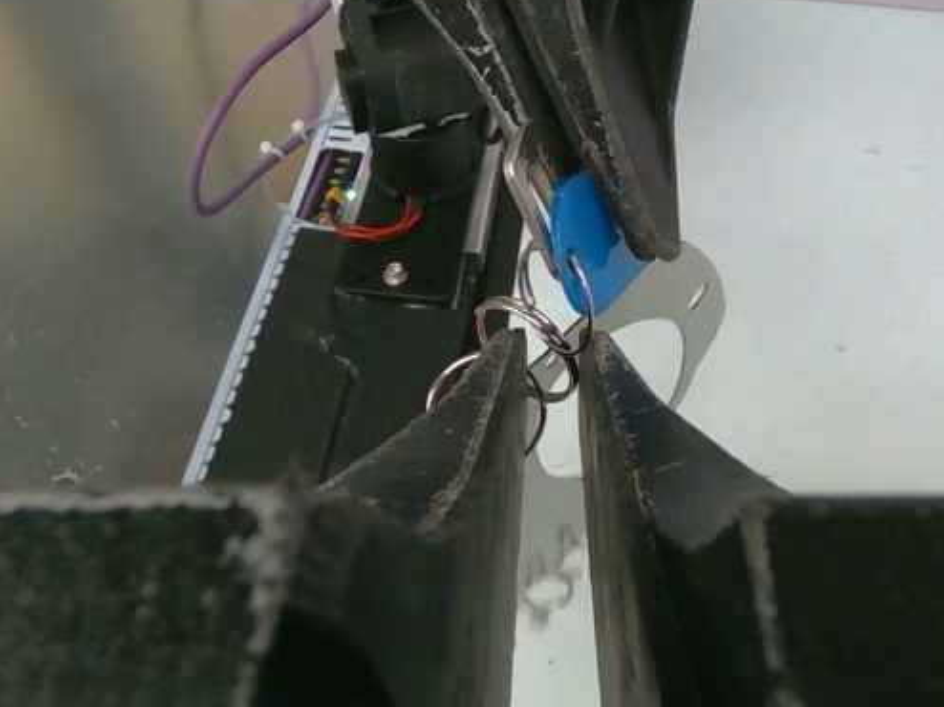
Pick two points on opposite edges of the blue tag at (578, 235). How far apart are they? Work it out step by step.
Physical size ≈ 2.0 cm
Endpoints: (555, 197), (616, 299)
Size in the image = √((616 - 555)² + (299 - 197)²) = 119 px
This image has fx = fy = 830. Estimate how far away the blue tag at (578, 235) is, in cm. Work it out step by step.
Distance = focal length · physical size / size in the image = 830 · 2.0 / 119 = 13.9 cm
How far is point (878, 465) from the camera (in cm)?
43.8
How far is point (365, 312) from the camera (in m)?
0.480
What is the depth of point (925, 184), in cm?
56.2
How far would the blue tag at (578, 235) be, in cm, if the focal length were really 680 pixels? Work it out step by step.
Distance = focal length · physical size / size in the image = 680 · 2.0 / 119 = 11.4 cm
